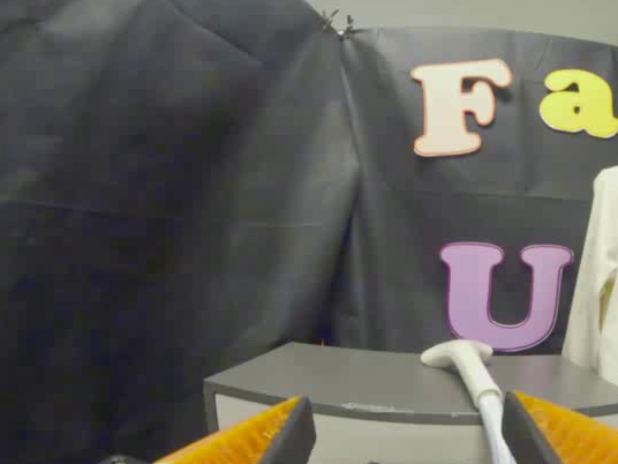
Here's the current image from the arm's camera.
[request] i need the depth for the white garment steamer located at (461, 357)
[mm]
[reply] Roughly 423 mm from the viewpoint.
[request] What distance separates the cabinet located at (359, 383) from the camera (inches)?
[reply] Its depth is about 17.5 in.
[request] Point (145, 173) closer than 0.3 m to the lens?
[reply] No
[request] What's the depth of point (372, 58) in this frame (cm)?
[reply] Roughly 98.1 cm.
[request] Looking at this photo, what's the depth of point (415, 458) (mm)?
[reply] Point (415, 458) sits about 341 mm away.
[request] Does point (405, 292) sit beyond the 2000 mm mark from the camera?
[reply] No
